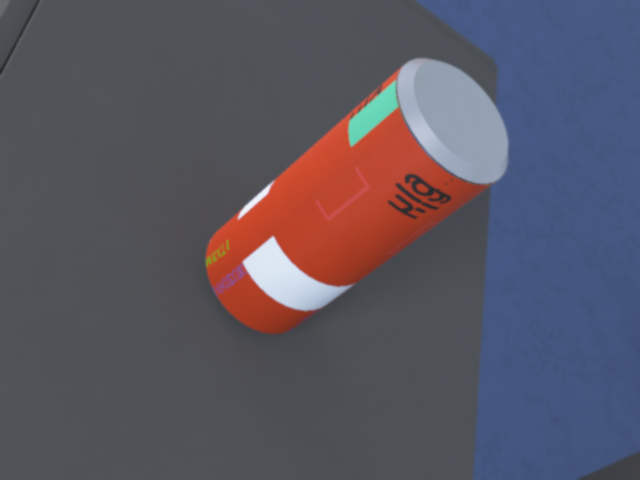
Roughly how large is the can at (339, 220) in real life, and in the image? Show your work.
Actual size ≈ 13.8 cm
Edge pixels: (232, 316), (484, 92)
Size in the image = √((484 − 232)² + (316 − 92)²) = 337 px
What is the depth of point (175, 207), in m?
0.479
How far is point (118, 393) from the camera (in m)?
0.415
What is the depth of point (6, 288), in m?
0.408
